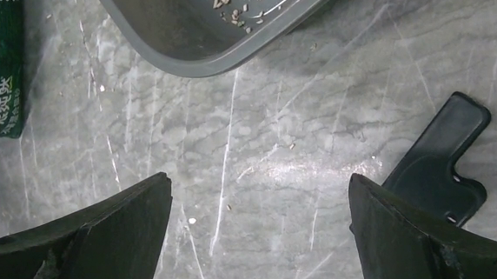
1. If someone blew on the green bag at (5, 16) from the side facing away from the middle of the photo, which way would it drift in the image, right or left?
right
2. A person stands in front of the camera, facing it. Which of their hands, left or right, is farther from the litter box at (163, 12)?
left
3. Which vertical edge of the frame is the closest one to the green bag at (5, 16), right or left?
left
